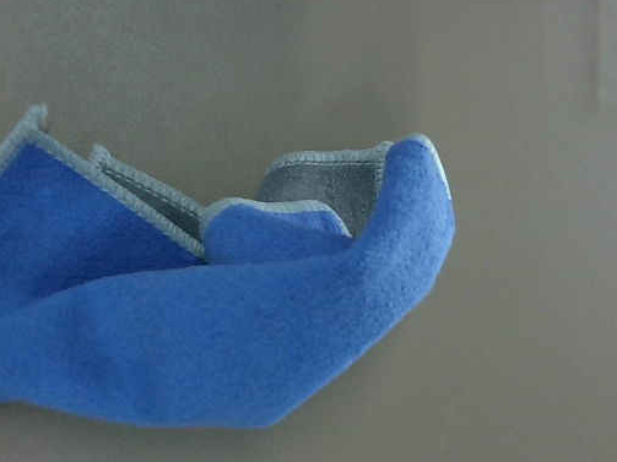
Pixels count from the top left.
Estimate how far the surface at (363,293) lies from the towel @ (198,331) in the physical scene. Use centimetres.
approx 5.2 cm
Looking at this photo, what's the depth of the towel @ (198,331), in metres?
Somewhere near 0.173 m.
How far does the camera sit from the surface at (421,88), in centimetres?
Roughly 27.8 cm from the viewpoint.
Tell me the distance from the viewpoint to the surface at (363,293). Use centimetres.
Close to 16.7 cm.
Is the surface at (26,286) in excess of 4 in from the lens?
Yes
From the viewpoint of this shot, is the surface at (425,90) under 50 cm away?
Yes
